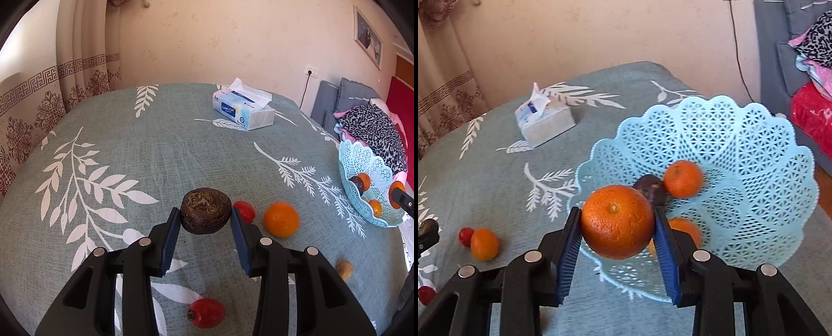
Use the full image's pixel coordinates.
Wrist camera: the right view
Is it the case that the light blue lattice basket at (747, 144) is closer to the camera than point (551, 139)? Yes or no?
Yes
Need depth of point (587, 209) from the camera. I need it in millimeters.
111 millimeters
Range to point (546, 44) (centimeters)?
98.5 centimeters
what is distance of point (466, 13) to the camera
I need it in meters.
0.765 meters
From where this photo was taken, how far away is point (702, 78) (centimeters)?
124.4 centimeters
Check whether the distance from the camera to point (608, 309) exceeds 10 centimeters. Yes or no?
Yes
